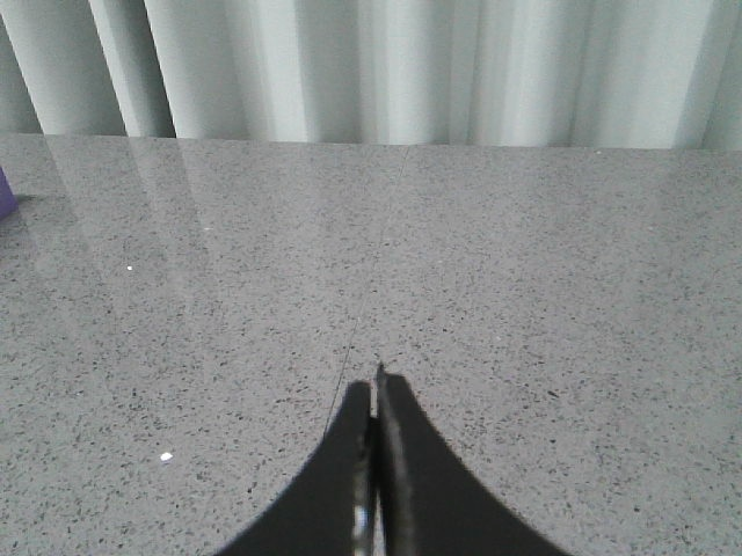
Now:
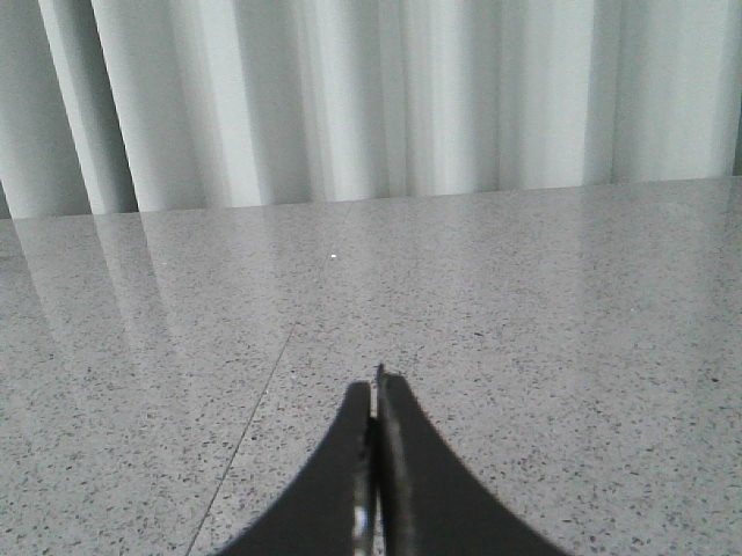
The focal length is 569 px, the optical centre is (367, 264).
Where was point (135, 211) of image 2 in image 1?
[172, 137]
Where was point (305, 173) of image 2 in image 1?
[357, 108]
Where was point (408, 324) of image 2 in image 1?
[473, 366]
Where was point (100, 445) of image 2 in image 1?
[149, 513]
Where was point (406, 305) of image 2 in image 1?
[470, 333]
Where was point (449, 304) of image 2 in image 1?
[518, 337]
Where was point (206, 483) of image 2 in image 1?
out of view
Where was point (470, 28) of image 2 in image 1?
out of view
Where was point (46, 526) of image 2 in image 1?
out of view
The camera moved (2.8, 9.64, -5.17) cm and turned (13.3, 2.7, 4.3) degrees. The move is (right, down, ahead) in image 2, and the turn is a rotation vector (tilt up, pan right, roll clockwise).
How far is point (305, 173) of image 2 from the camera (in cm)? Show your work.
In image 1: (357, 108)
Lens distortion: small
With the camera's turn undone = (357, 108) rotated by (-13.3, -2.7, -4.3) degrees = (324, 246)
Parallax in y = 246 − 173 = 73 px
Pixels from centre = 246 − 264 = -18 px
Depth = (focal length × move down − pixels from centre × move ahead) / parallax = (569 × 9.64 − (-18) × (-5.17)) / 73 = (5485.16 − 93.06) / 73 = 5392.1 / 73 = 73.9 cm
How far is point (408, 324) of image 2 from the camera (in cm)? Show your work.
In image 1: (473, 366)
Lens distortion: small
With the camera's turn undone = (473, 366) rotated by (-13.3, -2.7, -4.3) degrees = (465, 501)
Parallax in y = 501 − 324 = 177 px
Pixels from centre = 501 − 264 = 237 px
Depth = (focal length × move down − pixels from centre × move ahead) / parallax = (569 × 9.64 − 237 × (-5.17)) / 177 = (5485.16 − (-1225.29)) / 177 = 6710.45 / 177 = 37.9 cm
